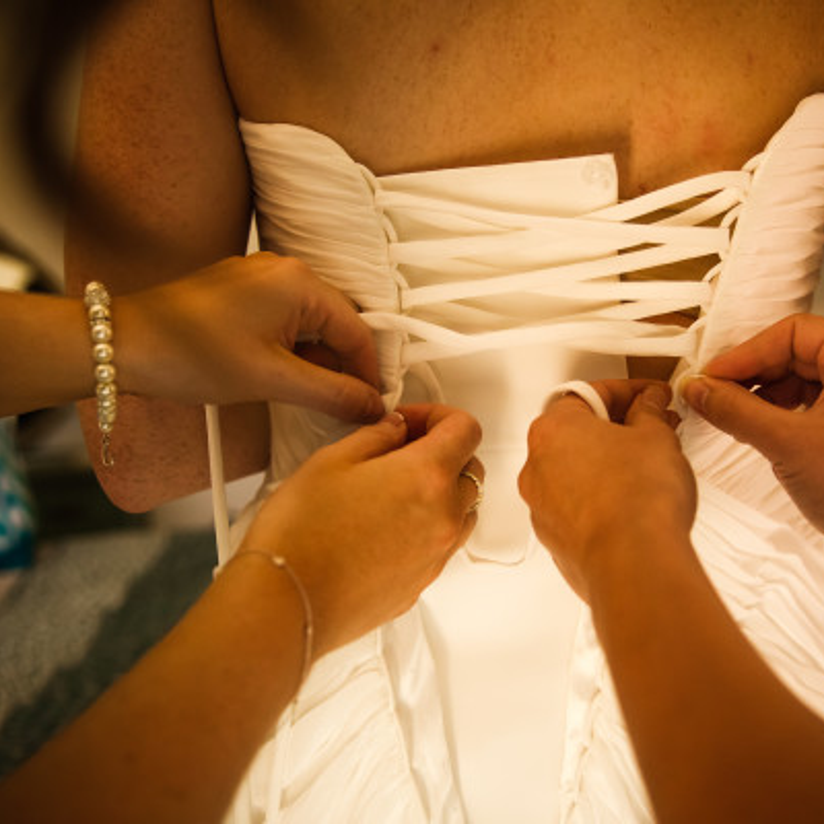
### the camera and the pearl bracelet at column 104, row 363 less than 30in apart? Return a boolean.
true

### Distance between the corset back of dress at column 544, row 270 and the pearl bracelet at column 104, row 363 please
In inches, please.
approximately 8.4in

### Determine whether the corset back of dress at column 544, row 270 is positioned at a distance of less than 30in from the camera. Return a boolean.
true

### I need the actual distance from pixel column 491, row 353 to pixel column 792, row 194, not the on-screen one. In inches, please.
approximately 6.6in

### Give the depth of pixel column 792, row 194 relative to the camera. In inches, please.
approximately 15.3in

